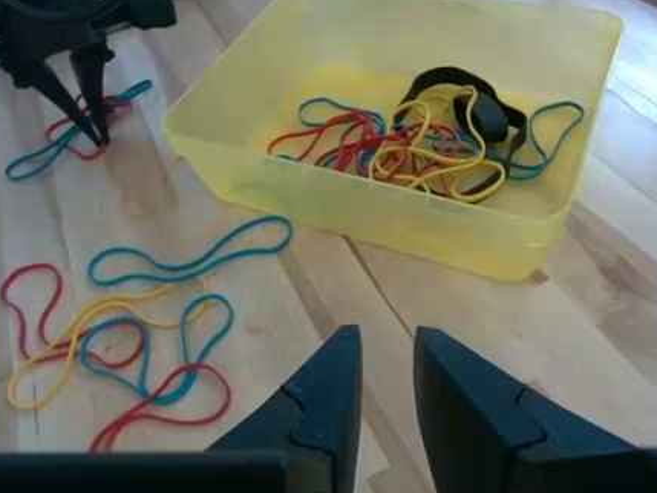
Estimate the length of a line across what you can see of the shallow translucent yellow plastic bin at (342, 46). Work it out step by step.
True size ≈ 25.8 cm
Opposite edges: (226, 53), (582, 155)
Size in pixels = sqrt((582 - 226)^2 + (155 - 53)^2) = 370 px
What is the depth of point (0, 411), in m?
0.290
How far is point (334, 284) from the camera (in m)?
0.308
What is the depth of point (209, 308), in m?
0.311
